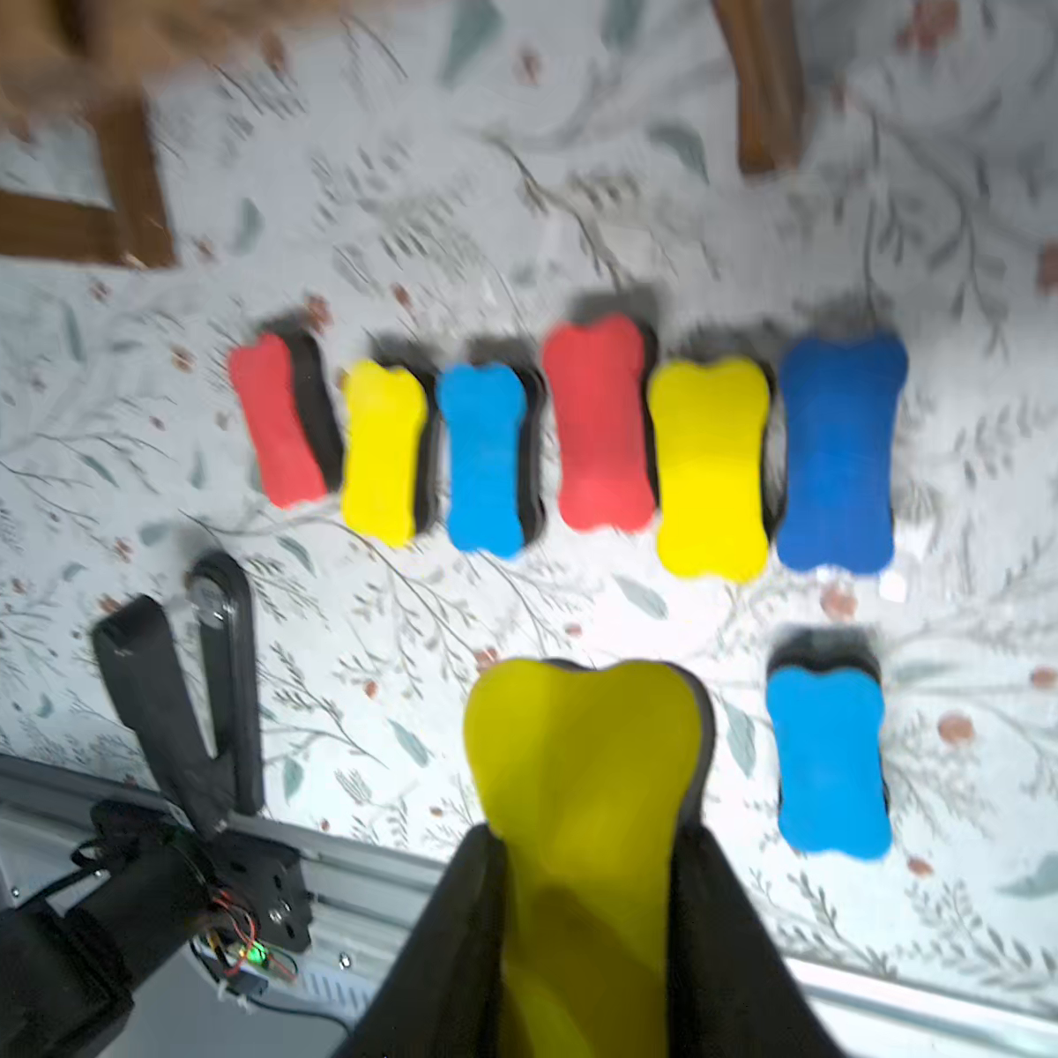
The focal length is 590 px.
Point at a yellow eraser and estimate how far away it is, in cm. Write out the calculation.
Location: (706, 402)
Edges: (709, 366), (709, 574)
Apparent size = 574 - 366 = 208 px
Physical size: about 6.6 cm
Distance = focal length * physical size / apparent size = 590 * 6.6 / 208 = 18.7 cm
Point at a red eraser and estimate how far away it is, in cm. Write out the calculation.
Location: (595, 358)
Edges: (556, 428), (644, 422)
Apparent size = sqrt((644 - 556)^2 + (428 - 422)^2) = 88 px
Physical size: about 3.2 cm
Distance = focal length * physical size / apparent size = 590 * 3.2 / 88 = 21.5 cm
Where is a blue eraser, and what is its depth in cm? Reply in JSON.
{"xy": [842, 383], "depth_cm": 17.6}
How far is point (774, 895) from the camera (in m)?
0.253
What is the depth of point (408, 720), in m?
0.307
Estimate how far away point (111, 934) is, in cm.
34.5
